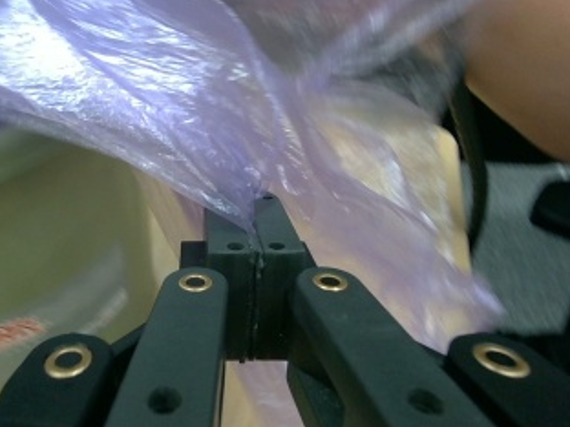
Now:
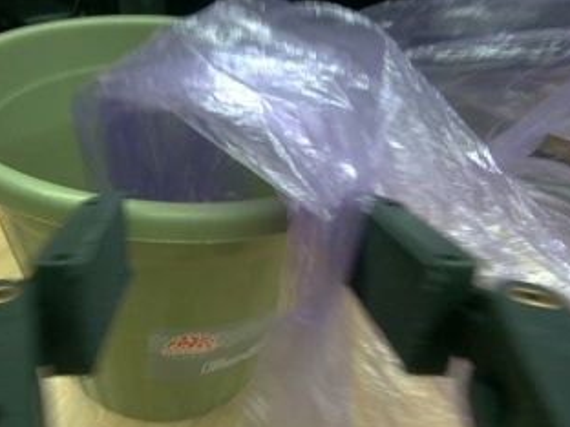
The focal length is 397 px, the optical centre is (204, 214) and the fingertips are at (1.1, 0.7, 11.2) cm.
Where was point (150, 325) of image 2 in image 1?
out of view
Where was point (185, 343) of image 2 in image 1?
[3, 337]
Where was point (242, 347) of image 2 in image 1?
[84, 316]
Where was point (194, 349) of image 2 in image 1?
[21, 339]
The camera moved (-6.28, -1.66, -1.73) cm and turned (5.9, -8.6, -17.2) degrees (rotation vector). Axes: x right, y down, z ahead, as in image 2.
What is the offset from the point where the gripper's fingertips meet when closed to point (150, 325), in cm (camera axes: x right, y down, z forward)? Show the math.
Match in image 1: out of view, so can't triangulate
Estimated depth ≈ 17.1 cm
Right of the camera = (x - centre x) × depth / focal length = (150 - 204) × 17.1 / 397 = -2.3 cm
Down from the camera = (y - centre y) × depth / focal length = (325 - 214) × 17.1 / 397 = 4.8 cm
Offset = (right, down, depth) - fingertips = (-2.3, 4.8, 17.1) - (1.1, 0.7, 11.2) = (-3.4, 4.1, 5.9) cm
Between the fingers? no
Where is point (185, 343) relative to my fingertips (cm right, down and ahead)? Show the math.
Match in image 1: (3, 337)
Lens distortion: small
Corrected for the turn = (3, 337) rotated by (-5.9, 8.6, 17.2) degrees = (36, 318)
Disparity in x = 36 - 185 = -149 px
Pixels from centre = 36 - 204 = -168 px
Depth = (focal length × move right - pixels from centre × move ahead) / disparity = (397 × (-6.28) - (-168) × (-1.73)) / (-149) = (-2493.16 - 290.64) / (-149) = -2783.8 / (-149) = 18.7 cm
Right of the camera = (x - centre x) × depth / focal length = (185 - 204) × 18.7 / 397 = -0.9 cm
Down from the camera = (y - centre y) × depth / focal length = (343 - 214) × 18.7 / 397 = 6.1 cm
Offset = (right, down, depth) - fingertips = (-0.9, 6.1, 18.7) - (1.1, 0.7, 11.2) = (-2.0, 5.4, 7.5) cm
Between the fingers? no
